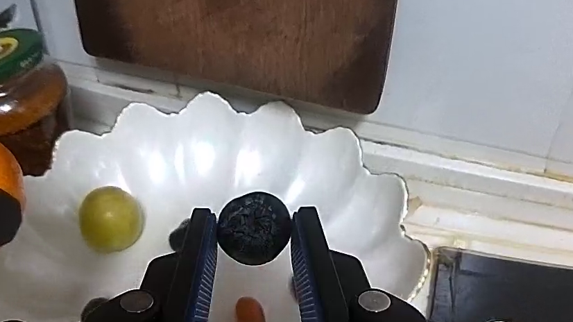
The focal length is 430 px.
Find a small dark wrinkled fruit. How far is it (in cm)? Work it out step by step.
Pixel: (252, 227)
Edges: (241, 195), (266, 262)
Span in pixels = √((266 − 241)² + (262 − 195)²) = 72 px
Physical span ≈ 2.1 cm
Depth = focal length × physical span ÷ span in pixels = 430 × 2.1 ÷ 72 = 12.5 cm
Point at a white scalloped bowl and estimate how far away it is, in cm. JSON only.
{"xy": [206, 155], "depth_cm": 36.0}
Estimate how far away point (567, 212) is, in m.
0.293
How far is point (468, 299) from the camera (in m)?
0.260
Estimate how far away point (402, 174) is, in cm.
34.1
